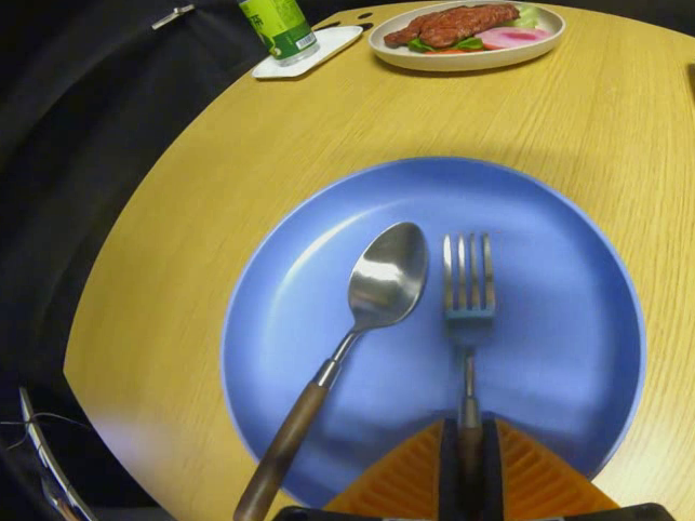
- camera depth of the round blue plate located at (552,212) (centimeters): 15.5
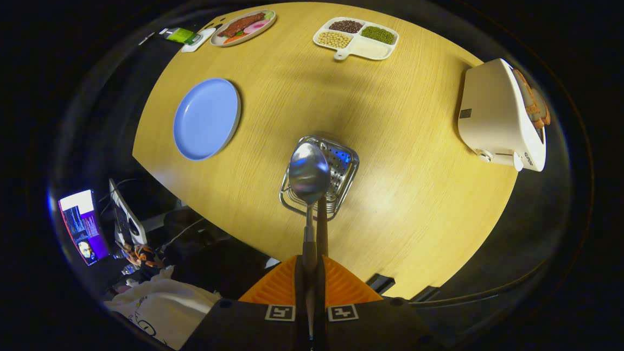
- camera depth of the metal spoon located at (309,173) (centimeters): 15.1
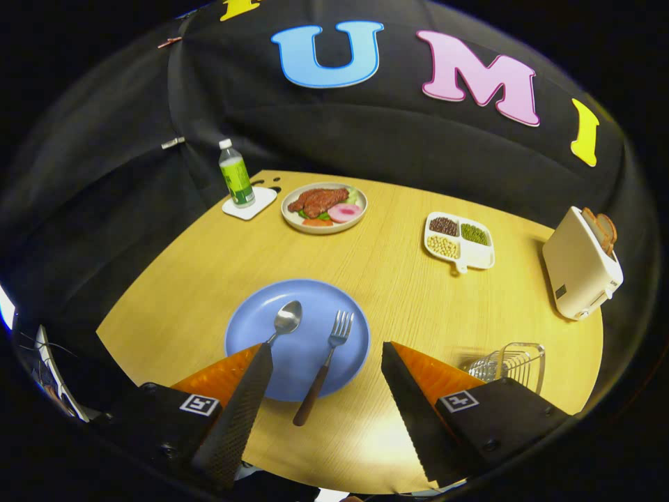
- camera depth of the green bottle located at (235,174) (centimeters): 51.1
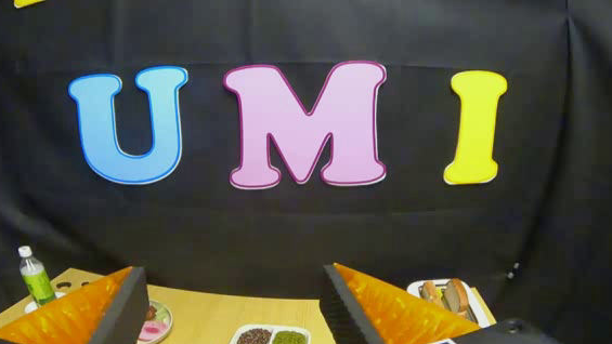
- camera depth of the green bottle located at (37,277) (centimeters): 62.4
